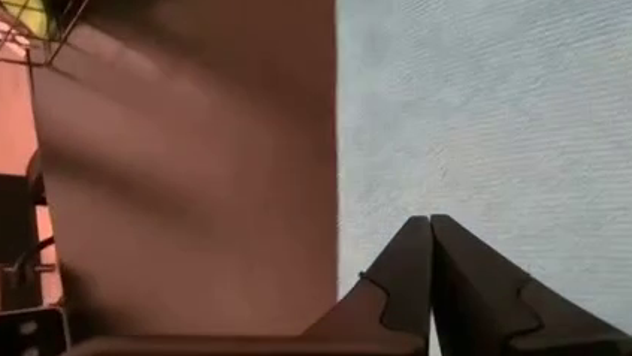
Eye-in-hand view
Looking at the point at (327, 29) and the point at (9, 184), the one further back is the point at (9, 184).
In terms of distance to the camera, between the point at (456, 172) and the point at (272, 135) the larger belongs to the point at (272, 135).
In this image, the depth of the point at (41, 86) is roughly 18 in.
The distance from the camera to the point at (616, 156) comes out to 5 in.
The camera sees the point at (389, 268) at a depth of 3 in.
